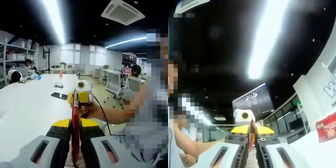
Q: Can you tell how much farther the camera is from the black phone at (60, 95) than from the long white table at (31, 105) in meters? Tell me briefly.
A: 0.22 m.
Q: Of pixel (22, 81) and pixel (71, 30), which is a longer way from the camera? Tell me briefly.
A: Pixel (71, 30) is further away.
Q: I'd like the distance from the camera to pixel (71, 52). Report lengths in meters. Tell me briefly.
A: It's about 4.68 m away.
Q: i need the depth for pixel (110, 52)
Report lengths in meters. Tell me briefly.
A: 4.98 m, roughly.
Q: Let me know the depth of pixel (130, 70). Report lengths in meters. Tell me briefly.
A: 2.44 m, roughly.
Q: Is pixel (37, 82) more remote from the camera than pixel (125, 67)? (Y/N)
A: N.
